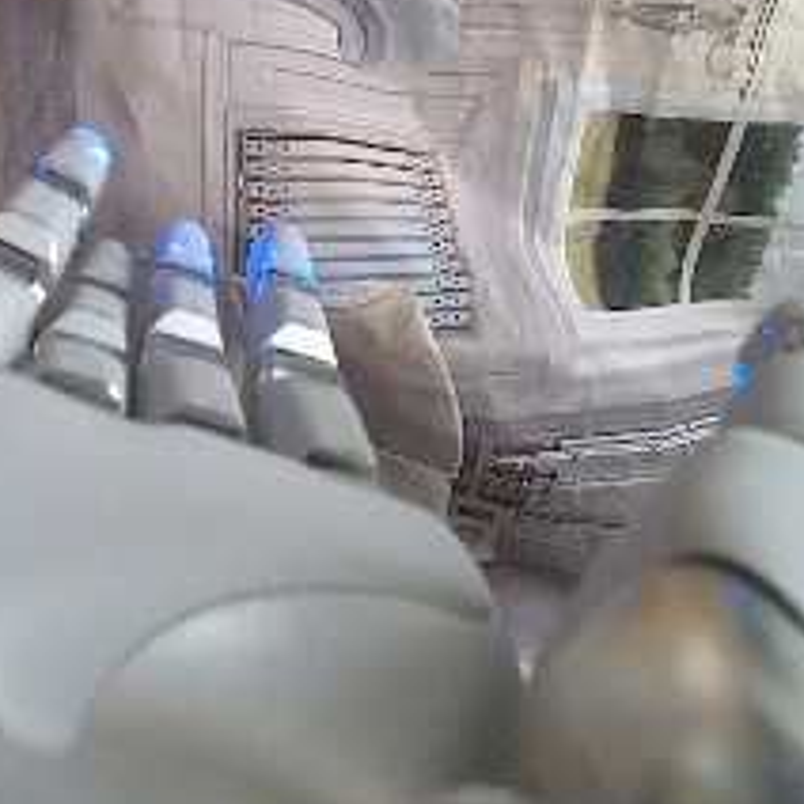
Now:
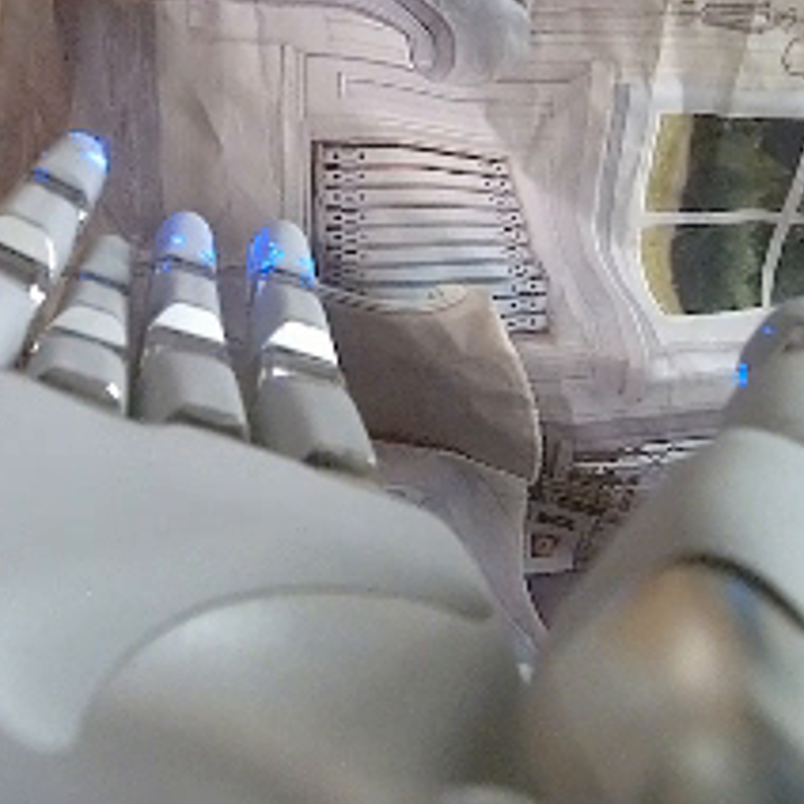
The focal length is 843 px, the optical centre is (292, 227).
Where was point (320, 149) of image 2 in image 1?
[244, 140]
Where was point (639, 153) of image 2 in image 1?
[564, 150]
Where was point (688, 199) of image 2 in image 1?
[611, 196]
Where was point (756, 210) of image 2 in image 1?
[677, 209]
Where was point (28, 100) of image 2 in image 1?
out of view
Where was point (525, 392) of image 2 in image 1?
[447, 388]
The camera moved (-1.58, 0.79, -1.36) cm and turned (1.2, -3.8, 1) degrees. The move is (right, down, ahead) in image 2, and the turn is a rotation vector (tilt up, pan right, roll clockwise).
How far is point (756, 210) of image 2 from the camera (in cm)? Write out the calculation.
In image 1: (677, 209)
Lens distortion: small
Without the rotation = (677, 209) rotated by (-1.2, 3.8, -1) degrees = (746, 219)
Shift in x = 746 - 756 = -10 px
Pixels from centre = 746 - 292 = 454 px
Depth = (focal length * move right - pixels from centre * move ahead) / shift = (843 * (-1.58) - 454 * (-1.36)) / (-10) = (-1331.94 - (-617.44)) / (-10) = -714.5 / (-10) = 71.5 cm
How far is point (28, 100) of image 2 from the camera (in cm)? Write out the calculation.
In image 1: out of view, so can't triangulate
Estimated depth: about 59.2 cm
